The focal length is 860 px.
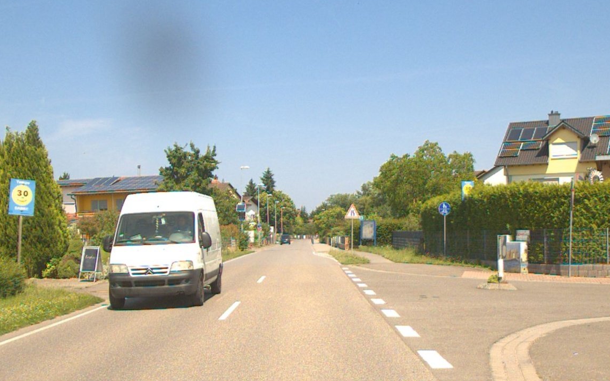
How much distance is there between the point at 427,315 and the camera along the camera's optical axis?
51.9 ft

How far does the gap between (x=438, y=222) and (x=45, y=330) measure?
3507cm

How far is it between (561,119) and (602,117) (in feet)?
11.7

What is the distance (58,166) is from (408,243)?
102ft

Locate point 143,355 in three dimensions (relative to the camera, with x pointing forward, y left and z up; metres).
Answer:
(10.77, 2.03, -1.98)

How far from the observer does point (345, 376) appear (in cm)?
918

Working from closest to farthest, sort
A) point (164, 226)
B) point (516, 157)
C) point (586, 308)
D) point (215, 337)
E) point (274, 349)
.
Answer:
point (274, 349), point (215, 337), point (586, 308), point (164, 226), point (516, 157)

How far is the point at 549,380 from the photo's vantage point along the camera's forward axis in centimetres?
868

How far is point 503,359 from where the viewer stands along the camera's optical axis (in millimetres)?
10447

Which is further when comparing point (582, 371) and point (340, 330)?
point (340, 330)

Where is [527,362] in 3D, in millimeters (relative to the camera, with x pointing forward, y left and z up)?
(10106, -2659, -1951)

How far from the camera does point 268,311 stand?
16776mm

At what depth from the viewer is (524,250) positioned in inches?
1301

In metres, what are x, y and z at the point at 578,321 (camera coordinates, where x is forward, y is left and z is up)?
(15.15, -4.89, -2.24)

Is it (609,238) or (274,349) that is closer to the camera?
(274,349)

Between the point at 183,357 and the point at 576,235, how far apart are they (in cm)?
2367

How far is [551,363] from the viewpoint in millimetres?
9895

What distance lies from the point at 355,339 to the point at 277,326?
2208 mm

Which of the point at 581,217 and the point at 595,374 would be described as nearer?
the point at 595,374

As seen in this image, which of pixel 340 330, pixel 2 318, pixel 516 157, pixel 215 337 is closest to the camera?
pixel 215 337

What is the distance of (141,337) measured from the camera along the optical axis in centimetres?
1259

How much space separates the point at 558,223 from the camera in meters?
31.7

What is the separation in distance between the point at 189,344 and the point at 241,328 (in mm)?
2022
